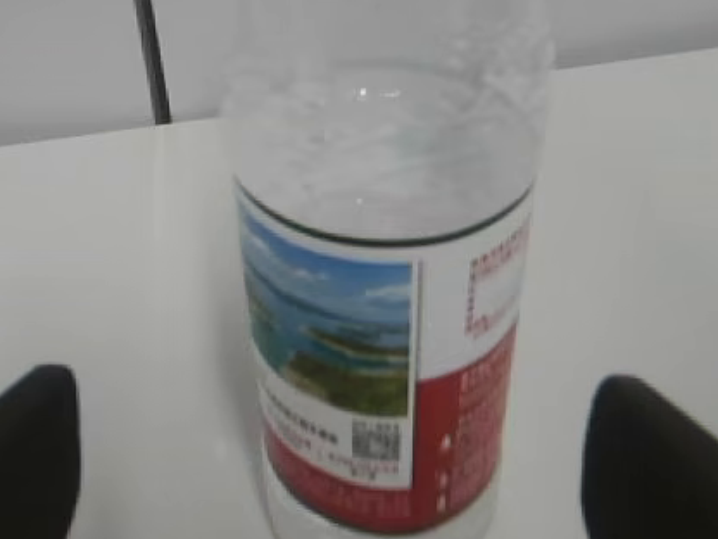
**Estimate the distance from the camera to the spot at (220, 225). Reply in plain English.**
It's about 14 in away.

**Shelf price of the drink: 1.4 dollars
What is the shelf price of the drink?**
The shelf price of the drink is 1.4 dollars.

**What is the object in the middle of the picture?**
It is a clear plastic bottle with a printed label.

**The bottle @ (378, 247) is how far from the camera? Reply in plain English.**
Maybe 6 in.

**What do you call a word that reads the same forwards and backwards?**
A palindrome

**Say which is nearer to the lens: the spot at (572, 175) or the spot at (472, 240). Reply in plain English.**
It looks like the spot at (472, 240) is nearer.

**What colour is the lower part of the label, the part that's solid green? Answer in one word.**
Red

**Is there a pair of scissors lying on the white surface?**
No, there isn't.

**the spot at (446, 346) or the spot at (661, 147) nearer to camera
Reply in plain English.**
The spot at (446, 346) sits closer.

